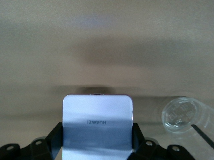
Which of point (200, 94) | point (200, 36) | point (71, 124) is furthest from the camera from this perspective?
point (200, 94)

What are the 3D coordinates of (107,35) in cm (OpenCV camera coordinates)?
(0.0, -5.2, 15.0)

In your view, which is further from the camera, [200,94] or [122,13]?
[200,94]

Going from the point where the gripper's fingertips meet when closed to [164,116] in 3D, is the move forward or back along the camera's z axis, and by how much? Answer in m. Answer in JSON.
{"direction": "forward", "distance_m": 0.030}

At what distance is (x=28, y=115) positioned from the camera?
0.179m

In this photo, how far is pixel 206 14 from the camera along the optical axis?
0.148 metres

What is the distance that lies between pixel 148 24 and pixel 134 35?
0.78 inches

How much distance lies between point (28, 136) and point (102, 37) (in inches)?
7.04

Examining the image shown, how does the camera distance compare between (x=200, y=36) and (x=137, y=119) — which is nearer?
(x=200, y=36)

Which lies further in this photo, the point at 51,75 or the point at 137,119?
the point at 137,119

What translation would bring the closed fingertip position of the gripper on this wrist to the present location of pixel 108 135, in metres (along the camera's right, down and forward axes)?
(0.011, -0.003, -0.031)

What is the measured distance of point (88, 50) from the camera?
154 millimetres

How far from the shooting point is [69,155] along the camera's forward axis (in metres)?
0.133

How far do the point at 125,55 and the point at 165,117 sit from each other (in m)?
0.116

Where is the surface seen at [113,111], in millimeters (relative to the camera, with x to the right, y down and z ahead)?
(6, 32, 135)

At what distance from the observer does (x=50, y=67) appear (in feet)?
0.520

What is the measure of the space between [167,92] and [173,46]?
0.063 m

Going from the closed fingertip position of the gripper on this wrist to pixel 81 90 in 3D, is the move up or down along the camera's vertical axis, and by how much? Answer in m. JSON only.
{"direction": "up", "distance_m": 0.047}

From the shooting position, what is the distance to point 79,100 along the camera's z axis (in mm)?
137

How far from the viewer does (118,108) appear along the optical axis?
0.443ft

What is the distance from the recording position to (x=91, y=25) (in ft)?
0.477

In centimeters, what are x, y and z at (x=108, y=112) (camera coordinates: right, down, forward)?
(0.1, 3.3, 13.5)

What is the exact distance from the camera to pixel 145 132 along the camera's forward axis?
0.663ft

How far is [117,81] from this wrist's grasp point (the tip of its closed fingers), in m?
0.064

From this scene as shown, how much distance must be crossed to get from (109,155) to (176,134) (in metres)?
0.134

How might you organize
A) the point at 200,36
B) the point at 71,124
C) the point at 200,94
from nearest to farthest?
1. the point at 71,124
2. the point at 200,36
3. the point at 200,94

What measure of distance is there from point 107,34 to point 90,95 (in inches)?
2.84
